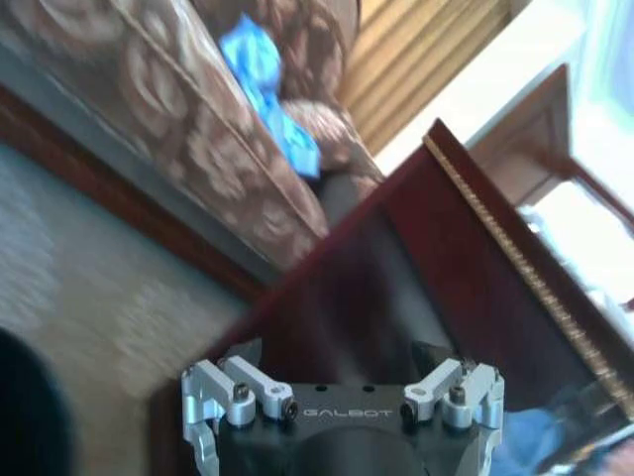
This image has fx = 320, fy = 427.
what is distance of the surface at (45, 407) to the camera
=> 377 millimetres.
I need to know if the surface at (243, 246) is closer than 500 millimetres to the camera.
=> nope
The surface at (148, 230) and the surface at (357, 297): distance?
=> I get 633 millimetres.
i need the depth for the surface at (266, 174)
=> 915 millimetres, roughly.
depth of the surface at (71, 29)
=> Somewhere near 553 millimetres.
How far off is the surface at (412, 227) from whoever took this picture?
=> That's 629 millimetres.
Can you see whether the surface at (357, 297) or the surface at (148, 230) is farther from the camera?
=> The more distant is the surface at (148, 230).
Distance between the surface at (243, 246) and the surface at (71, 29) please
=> Around 560 millimetres, point to point.
